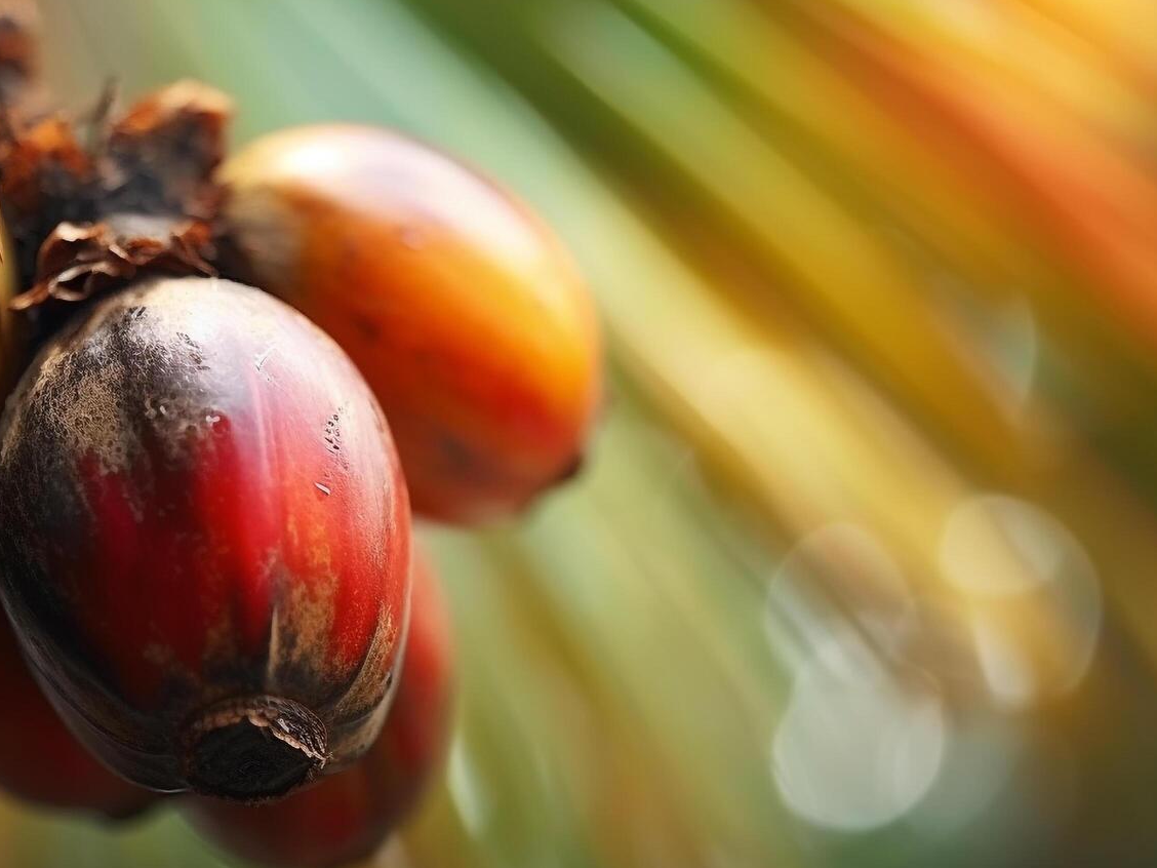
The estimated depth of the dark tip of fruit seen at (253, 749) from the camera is 0.134 m.
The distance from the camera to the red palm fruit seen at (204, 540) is 0.133 m.
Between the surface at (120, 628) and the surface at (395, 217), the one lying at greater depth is the surface at (395, 217).
